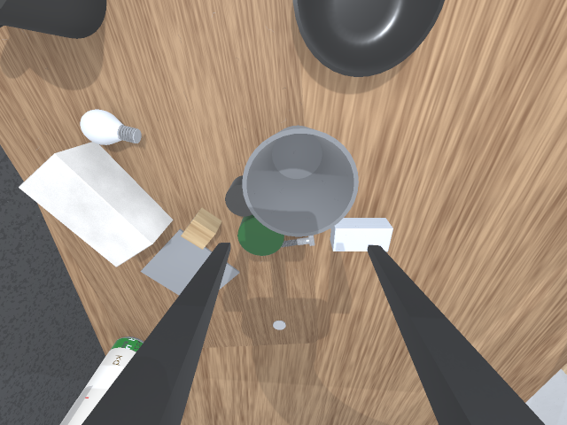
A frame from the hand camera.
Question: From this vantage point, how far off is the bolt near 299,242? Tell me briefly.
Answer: About 28.7 centimeters.

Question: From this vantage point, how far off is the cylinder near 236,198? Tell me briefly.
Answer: About 24.2 centimeters.

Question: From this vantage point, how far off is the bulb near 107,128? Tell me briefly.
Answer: About 21.6 centimeters.

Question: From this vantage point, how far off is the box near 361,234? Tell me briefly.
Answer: About 26.3 centimeters.

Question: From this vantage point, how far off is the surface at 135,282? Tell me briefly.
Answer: About 33.7 centimeters.

